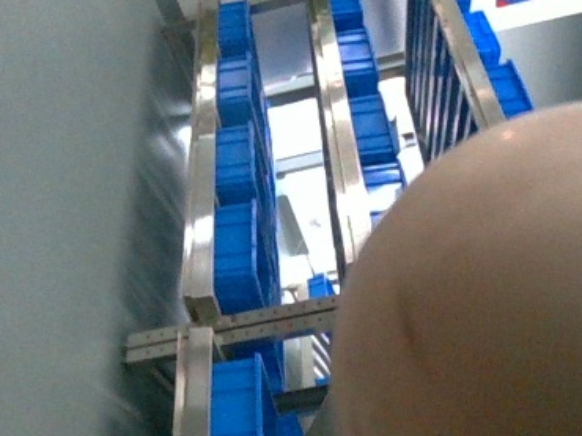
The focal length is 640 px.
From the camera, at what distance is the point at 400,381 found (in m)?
0.06

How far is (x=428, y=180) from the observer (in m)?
0.07

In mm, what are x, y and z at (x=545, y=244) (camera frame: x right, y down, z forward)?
(23, 2, 55)

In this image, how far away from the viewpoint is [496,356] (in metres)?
0.05

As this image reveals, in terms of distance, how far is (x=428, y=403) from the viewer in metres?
0.06

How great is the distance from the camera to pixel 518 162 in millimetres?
62

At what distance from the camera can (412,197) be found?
2.69 inches

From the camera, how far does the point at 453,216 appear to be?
0.200ft

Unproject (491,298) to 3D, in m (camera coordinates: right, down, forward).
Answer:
(0.018, 0.007, 0.055)

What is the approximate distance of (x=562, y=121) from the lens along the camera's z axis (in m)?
0.07
